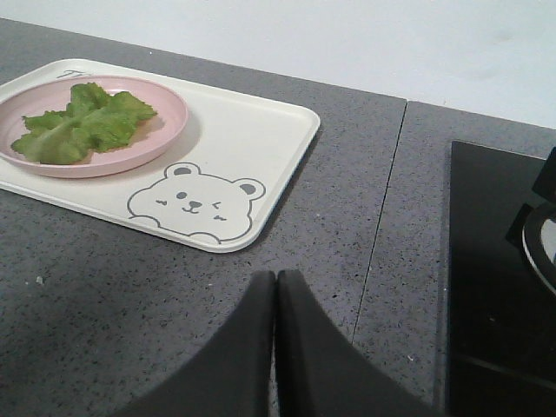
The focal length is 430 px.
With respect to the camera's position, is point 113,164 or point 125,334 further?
point 113,164

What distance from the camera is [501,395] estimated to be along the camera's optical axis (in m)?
0.269

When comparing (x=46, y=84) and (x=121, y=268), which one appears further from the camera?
(x=46, y=84)

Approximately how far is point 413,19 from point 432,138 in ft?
0.527

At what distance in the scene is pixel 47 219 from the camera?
365mm

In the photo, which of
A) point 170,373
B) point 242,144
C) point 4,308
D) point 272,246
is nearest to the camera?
point 170,373

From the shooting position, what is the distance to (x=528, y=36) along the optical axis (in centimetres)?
53.5

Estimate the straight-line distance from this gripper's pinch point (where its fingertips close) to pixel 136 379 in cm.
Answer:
18.6

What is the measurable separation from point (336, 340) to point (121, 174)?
377 millimetres

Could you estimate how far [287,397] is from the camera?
0.083m

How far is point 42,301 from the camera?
0.301 metres

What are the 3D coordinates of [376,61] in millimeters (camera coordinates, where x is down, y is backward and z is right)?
(-186, -608, 136)

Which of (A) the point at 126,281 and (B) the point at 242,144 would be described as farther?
(B) the point at 242,144

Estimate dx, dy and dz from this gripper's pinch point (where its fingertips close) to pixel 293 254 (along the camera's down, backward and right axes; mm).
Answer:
(20, -236, 11)

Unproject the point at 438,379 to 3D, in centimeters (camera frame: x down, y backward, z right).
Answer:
(11.9, -27.9, 10.2)

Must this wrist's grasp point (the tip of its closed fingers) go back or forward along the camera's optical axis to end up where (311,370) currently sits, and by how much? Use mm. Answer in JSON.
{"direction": "back", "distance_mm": 49}

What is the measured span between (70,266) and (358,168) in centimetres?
29.5

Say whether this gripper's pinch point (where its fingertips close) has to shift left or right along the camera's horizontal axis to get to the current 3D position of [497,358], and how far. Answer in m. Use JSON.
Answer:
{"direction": "right", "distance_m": 0.145}

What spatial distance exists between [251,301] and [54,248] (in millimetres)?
298

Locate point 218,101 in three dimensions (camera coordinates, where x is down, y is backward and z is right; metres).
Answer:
(-0.121, -0.560, -0.079)

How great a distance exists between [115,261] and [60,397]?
4.17 inches

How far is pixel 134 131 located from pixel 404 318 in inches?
12.45

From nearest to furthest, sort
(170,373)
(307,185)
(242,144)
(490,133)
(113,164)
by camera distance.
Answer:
(170,373), (113,164), (307,185), (242,144), (490,133)

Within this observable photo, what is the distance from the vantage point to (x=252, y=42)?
0.647 m

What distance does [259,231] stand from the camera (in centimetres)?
36.5

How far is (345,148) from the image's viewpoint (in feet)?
1.645

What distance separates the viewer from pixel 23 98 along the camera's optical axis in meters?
0.478
